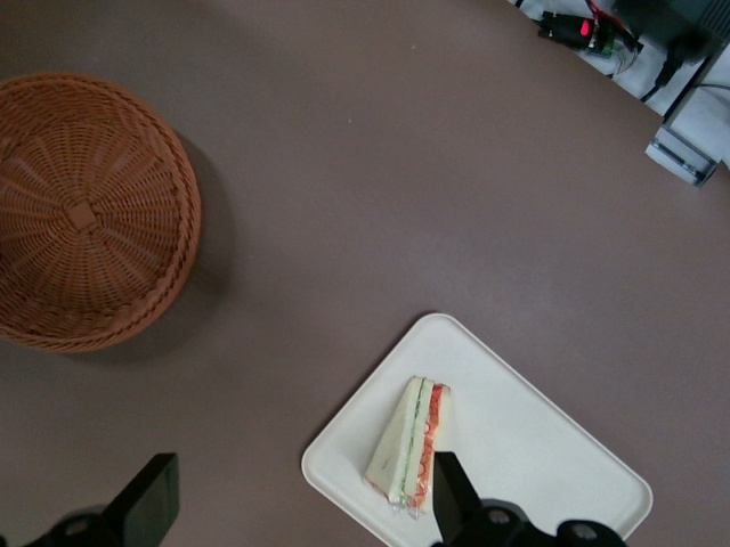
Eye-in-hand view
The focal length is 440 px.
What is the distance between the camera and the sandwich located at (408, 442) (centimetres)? 49 cm
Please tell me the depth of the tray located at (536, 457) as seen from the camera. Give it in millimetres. 537 mm
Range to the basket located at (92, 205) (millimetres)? 493 mm
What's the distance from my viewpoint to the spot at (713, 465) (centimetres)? 54 cm
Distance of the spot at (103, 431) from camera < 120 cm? yes
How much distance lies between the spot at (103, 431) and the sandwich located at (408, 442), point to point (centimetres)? 37 cm
